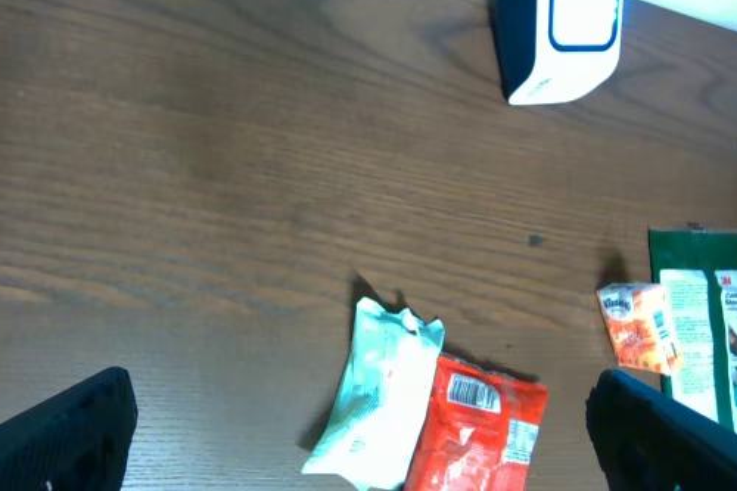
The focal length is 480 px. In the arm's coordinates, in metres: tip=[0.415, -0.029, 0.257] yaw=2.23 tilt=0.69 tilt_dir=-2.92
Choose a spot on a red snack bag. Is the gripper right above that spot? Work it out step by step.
Red snack bag: at (487, 407)
Where the gripper would land: (233, 327)
Error right in the picture: about 0.187 m
Error up in the picture: about -0.060 m
Picture right, in the arm's axes = (cos(yaw), sin(yaw)) = (cos(2.23), sin(2.23)) = (-0.612, 0.790)
Picture up, in the arm's axes = (-sin(yaw), cos(yaw)) = (-0.790, -0.612)
Move = error right * picture right + error up * picture up = 0.187 * (-0.612, 0.790) + (-0.060) * (-0.790, -0.612) = (-0.067, 0.184) m
Target = tip + move = (0.415, -0.029) + (-0.067, 0.184) = (0.348, 0.155) m
Distance to move = sqrt((-0.067)^2 + 0.184^2) = 0.196 m
Lined up (within 0.02 m)? 0.196 >= 0.02, so no
